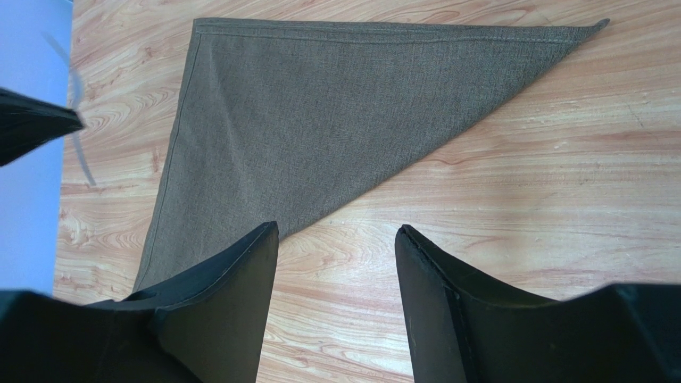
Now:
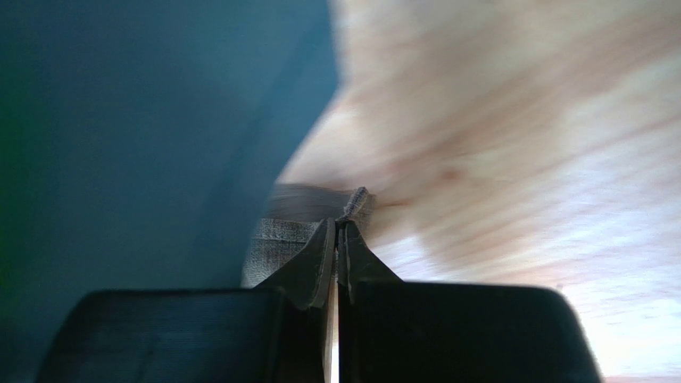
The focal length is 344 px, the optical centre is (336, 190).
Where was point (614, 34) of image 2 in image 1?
out of view
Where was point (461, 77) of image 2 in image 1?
out of view
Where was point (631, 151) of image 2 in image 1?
out of view
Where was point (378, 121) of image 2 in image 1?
out of view
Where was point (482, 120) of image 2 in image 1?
out of view
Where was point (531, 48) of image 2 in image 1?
out of view
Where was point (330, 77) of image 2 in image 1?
out of view
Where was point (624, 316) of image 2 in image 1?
[654, 91]
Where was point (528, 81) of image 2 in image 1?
out of view
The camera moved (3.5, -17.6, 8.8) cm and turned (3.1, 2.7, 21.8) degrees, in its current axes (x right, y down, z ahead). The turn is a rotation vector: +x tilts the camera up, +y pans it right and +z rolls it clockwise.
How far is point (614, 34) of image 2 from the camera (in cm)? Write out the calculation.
In image 1: out of view, so can't triangulate
Estimated depth ≈ 14.1 cm
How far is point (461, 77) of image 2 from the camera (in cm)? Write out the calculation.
In image 1: out of view, so can't triangulate
Estimated depth ≈ 17.0 cm
